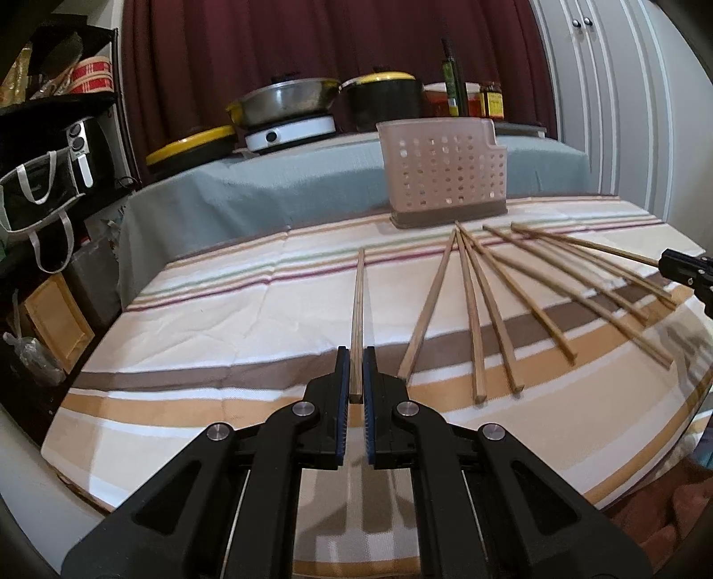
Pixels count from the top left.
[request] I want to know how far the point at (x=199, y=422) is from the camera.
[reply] The depth is 0.15 m.
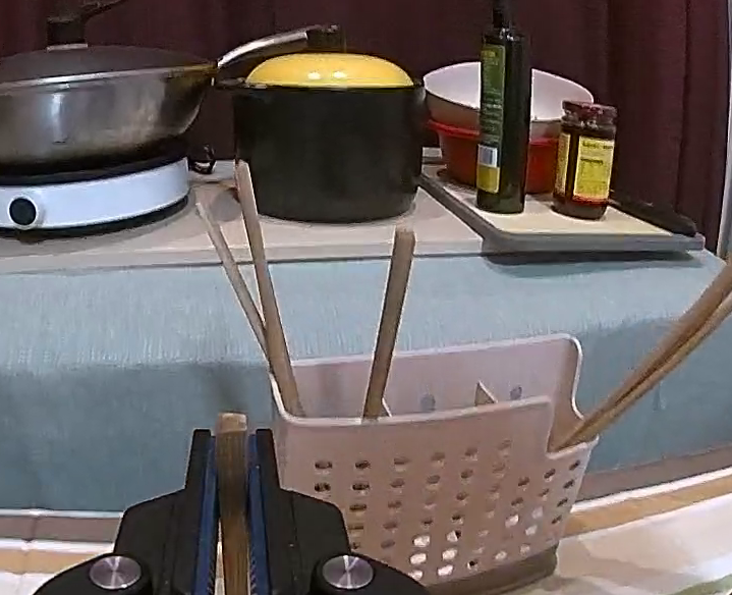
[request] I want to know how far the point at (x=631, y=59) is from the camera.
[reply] The depth is 0.97 m.
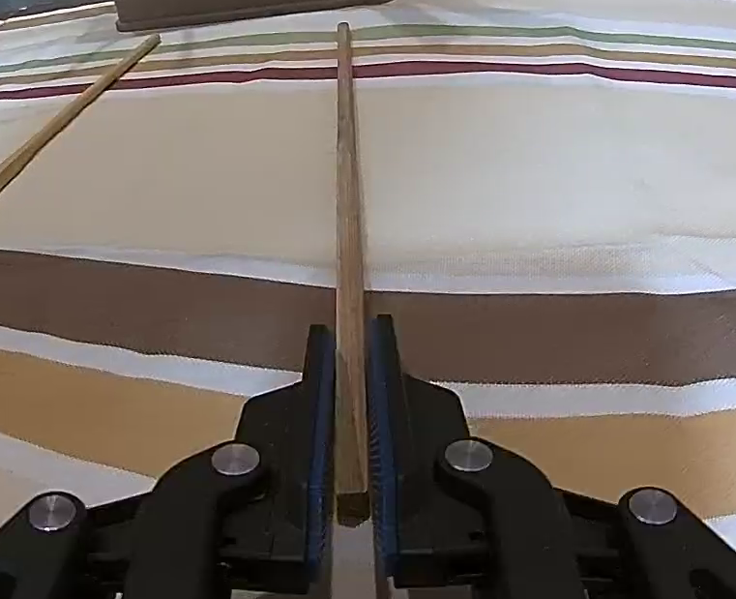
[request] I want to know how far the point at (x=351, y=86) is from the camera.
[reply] The depth is 0.23 m.
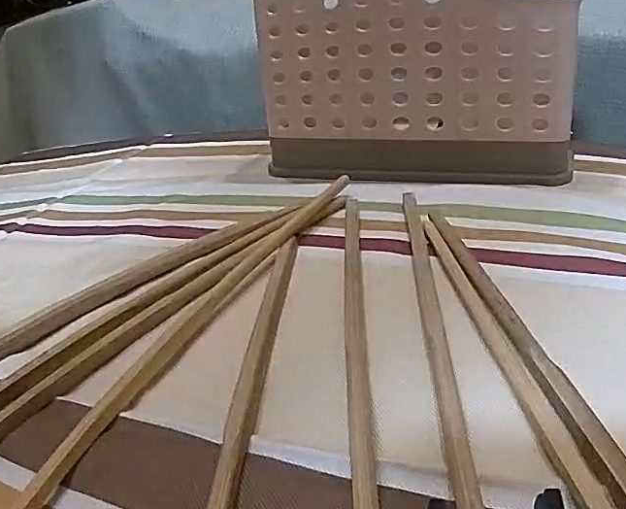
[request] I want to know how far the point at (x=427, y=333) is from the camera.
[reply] The depth is 0.20 m.
